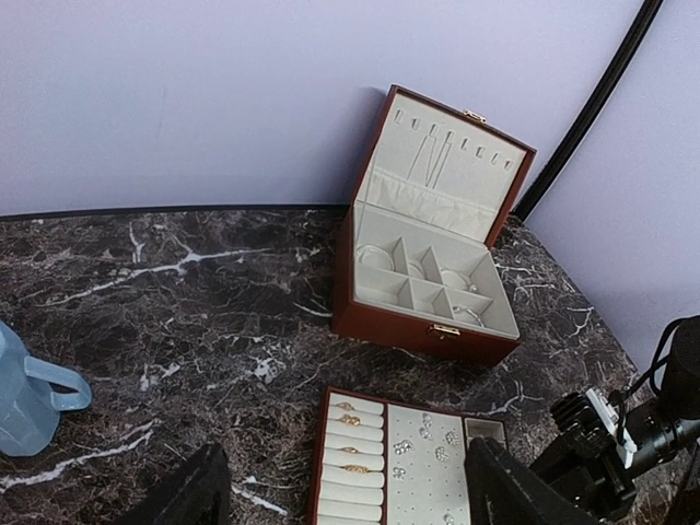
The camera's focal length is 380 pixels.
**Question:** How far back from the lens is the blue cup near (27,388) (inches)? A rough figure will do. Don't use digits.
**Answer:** Seven inches

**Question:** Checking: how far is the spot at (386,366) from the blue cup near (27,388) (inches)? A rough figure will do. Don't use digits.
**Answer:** Fourteen inches

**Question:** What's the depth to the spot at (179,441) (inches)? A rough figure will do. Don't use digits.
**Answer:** Eleven inches

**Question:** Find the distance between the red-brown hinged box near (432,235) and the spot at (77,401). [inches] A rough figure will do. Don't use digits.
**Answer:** Nineteen inches

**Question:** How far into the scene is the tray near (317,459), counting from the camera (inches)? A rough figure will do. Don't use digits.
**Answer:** Eleven inches

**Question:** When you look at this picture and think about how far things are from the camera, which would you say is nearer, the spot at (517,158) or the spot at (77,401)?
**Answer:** The spot at (77,401)

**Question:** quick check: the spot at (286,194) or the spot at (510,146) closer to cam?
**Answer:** The spot at (510,146)

